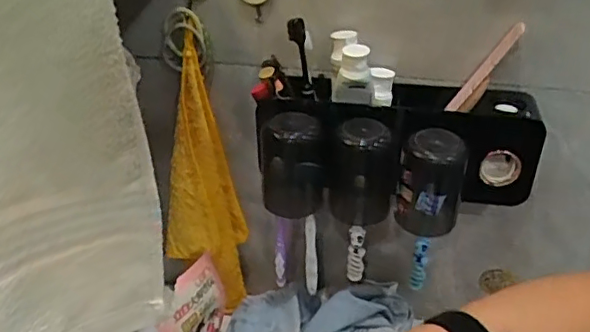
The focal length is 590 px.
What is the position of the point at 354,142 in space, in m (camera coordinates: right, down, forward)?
(0.059, -0.023, 0.584)

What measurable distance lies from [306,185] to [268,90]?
110 millimetres

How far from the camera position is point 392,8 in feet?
2.078

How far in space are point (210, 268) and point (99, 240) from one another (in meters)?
0.366

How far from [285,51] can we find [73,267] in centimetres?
36.2

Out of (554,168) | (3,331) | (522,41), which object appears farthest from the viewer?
(554,168)

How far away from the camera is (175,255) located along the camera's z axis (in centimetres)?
81.6

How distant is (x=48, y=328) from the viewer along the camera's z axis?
36.2cm

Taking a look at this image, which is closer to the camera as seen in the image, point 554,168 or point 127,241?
point 127,241

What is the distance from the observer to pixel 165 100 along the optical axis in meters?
0.736

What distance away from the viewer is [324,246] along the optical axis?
823mm

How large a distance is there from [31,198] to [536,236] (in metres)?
0.628

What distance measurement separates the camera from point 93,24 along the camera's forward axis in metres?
0.283

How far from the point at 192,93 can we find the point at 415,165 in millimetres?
278

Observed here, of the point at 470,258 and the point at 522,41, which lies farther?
the point at 470,258

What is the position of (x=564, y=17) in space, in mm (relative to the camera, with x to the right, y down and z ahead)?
(298, -164, 648)

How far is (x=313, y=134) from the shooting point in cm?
59.5

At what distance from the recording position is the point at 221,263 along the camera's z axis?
2.597ft

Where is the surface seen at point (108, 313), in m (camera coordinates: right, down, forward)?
(-0.123, 0.098, 0.387)

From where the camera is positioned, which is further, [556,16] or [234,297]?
[234,297]

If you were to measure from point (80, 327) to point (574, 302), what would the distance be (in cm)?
31.3

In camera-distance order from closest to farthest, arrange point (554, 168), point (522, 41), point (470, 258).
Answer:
point (522, 41) → point (554, 168) → point (470, 258)

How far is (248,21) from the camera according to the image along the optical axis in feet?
2.176
